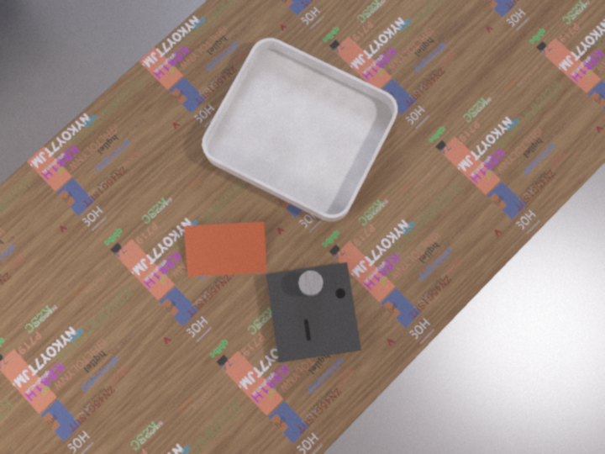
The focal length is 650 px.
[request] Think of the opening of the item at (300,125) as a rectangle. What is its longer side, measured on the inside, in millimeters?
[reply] 264
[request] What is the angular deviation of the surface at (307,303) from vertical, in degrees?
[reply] 90
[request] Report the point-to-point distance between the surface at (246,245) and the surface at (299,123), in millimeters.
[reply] 234
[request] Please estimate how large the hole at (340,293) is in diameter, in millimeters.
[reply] 17
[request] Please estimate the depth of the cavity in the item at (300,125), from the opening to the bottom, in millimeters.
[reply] 33
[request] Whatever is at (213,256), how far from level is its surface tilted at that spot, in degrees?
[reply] 17
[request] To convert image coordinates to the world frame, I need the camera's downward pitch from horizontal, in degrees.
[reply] 80
